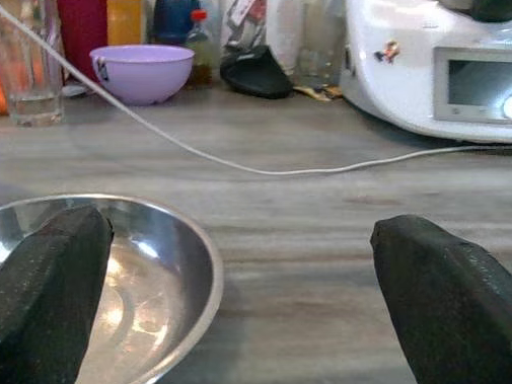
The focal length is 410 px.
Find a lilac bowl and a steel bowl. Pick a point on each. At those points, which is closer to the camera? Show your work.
Lilac bowl: at (141, 74), depth ≈ 51.4 cm
Steel bowl: at (163, 288), depth ≈ 20.8 cm
Depths: 20.8 < 51.4
Closer: steel bowl
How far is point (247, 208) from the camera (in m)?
0.305
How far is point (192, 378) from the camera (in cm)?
17.2
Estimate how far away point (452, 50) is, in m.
0.429
